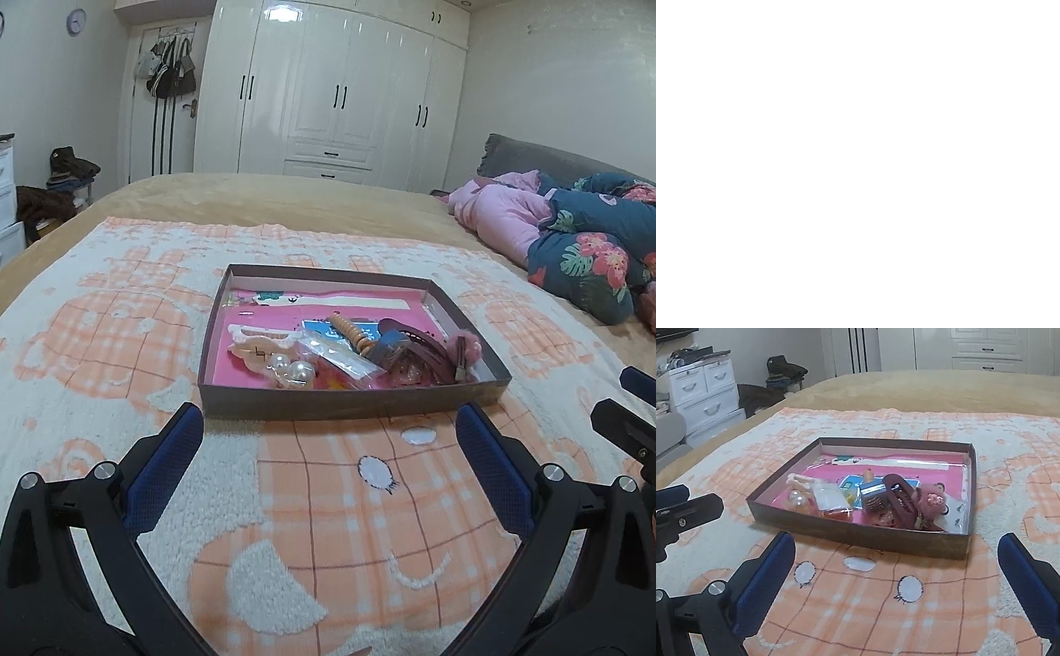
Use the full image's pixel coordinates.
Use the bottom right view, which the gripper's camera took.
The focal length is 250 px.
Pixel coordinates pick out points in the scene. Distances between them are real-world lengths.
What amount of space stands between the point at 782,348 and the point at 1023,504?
291.0cm

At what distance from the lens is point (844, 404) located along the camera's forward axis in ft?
2.90

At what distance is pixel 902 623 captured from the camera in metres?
0.20

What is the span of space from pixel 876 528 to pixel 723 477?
0.40m

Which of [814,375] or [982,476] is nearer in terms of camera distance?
[982,476]

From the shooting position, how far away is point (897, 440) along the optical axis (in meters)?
0.45

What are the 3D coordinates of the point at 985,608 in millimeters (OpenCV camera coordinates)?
(109, 109, 188)

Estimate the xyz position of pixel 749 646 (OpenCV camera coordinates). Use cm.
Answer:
(-10.7, 14.6, 19.0)

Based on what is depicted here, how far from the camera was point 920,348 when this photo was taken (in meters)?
2.32

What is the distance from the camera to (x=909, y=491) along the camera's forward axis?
308mm

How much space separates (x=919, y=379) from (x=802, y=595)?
128.9cm

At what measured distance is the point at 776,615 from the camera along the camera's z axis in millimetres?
219

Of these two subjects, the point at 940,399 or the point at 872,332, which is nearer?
the point at 940,399

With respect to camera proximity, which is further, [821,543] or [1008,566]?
[821,543]

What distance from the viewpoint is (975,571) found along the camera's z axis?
227 mm

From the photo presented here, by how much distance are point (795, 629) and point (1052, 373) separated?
3039 millimetres

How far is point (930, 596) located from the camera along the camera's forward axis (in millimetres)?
216
